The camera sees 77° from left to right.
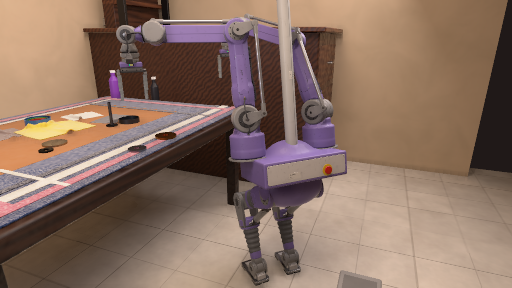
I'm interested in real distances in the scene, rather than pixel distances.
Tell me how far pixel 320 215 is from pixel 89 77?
2.402 m

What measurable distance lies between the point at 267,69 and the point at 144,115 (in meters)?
0.966

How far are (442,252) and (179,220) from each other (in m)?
1.644

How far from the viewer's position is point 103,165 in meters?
1.211

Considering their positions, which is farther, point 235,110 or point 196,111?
point 196,111

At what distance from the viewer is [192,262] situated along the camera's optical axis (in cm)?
179.9

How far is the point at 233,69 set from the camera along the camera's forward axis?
4.214 feet

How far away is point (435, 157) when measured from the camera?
296.4cm

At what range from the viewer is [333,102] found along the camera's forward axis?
3.153 metres

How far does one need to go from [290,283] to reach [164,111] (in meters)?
1.268

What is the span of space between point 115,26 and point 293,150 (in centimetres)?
245.2

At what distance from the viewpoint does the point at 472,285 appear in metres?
1.640

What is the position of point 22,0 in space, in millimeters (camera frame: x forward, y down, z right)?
(2382, -1055, -1717)

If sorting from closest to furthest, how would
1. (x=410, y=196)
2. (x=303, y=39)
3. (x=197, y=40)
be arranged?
(x=197, y=40) → (x=303, y=39) → (x=410, y=196)

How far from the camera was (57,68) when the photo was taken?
2.700 m

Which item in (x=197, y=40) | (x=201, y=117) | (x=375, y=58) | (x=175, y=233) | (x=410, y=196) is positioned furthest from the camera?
(x=375, y=58)

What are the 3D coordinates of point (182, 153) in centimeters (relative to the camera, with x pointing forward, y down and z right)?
(152.7, 4.5, -34.6)

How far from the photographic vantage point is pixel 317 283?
1.650 metres

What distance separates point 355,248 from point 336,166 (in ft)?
2.751

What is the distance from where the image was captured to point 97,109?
214.0 cm

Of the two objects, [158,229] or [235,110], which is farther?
[158,229]

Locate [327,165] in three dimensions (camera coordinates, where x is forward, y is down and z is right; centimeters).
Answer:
(130.6, 8.7, 28.8)

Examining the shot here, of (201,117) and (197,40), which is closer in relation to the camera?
(197,40)
